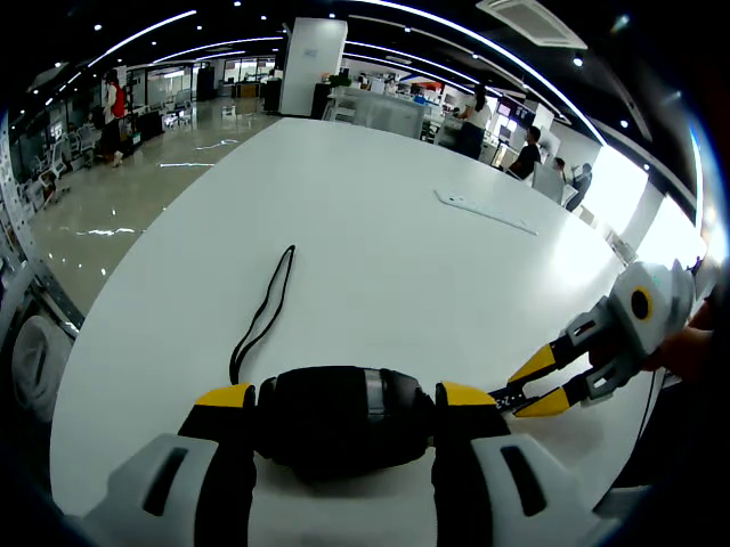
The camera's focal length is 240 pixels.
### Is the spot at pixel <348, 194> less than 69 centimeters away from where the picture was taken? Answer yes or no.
Yes.

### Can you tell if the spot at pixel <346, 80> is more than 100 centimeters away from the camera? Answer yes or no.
Yes.

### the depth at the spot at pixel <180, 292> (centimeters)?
Approximately 18.5 centimeters.

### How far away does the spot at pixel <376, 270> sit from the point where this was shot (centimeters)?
Approximately 25.9 centimeters.

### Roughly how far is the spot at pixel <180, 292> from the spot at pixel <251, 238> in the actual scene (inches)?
Approximately 4.1 inches.

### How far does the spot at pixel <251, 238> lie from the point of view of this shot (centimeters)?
Approximately 25.5 centimeters.

